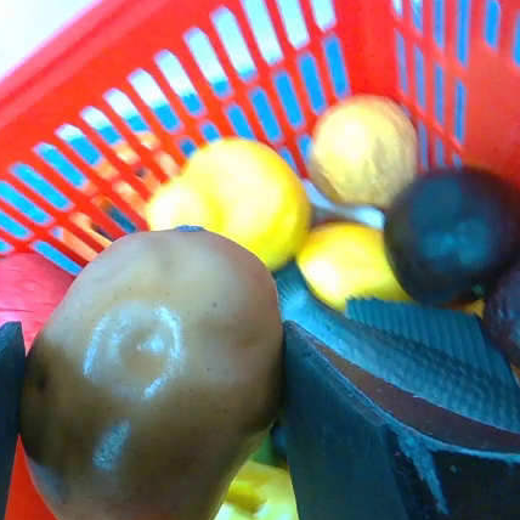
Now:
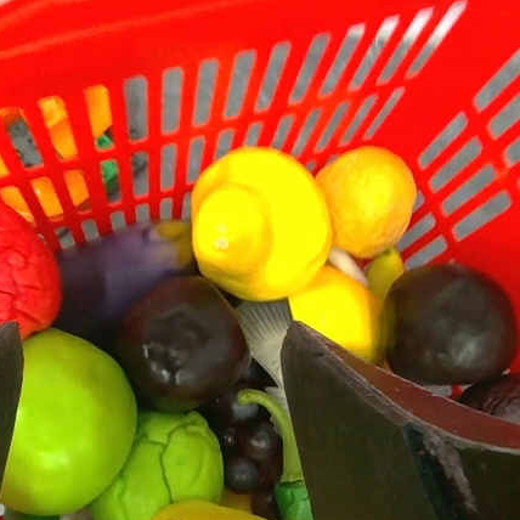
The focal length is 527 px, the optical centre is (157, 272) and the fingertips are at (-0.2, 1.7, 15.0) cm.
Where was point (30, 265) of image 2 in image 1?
[45, 288]
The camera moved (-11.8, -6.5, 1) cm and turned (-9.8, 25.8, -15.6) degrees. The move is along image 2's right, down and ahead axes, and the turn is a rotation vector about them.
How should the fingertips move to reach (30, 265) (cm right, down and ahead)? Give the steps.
In image 1: (45, 288)
Lens distortion: small
Corrected for the turn = (45, 288) rotated by (9.8, -25.8, 15.6) degrees = (-240, 113)
Shift in x = -240 − 30 = -270 px
Pixels from centre = -240 − 157 = -397 px
Depth = (focal length × move right − pixels from centre × move ahead) ÷ shift = (527 × (-11.8) − (-397) × 1) ÷ (-270) = (-6218.6 − (-397)) ÷ (-270) = -5821.6 ÷ (-270) = 21.6 cm
Right of the camera = (x − centre x) × depth ÷ focal length = (30 − 157) × 21.6 ÷ 527 = -5.2 cm
Down from the camera = (y − centre y) × depth ÷ focal length = (265 − 272) × 21.6 ÷ 527 = -0.3 cm
Offset = (right, down, depth) − fingertips = (-5.2, -0.3, 21.6) − (-0.2, 1.7, 15.0) = (-5.0, -2.0, 6.6) cm
Would closing now pinch that exact spot? no
